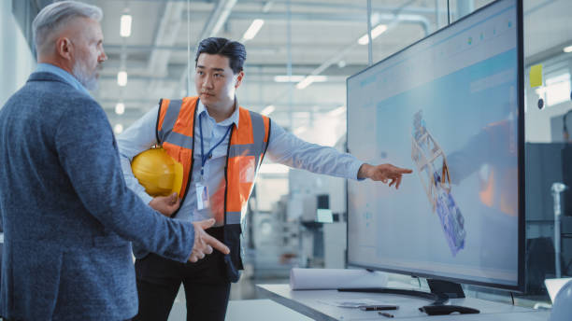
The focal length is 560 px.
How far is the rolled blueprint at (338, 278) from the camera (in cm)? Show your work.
Edges: (290, 278), (388, 278)
Physical size ≈ 35.7 cm
Apparent size = 388 - 290 = 98 px
Depth = focal length * physical size / apparent size = 560 * 35.7 / 98 = 204.0 cm
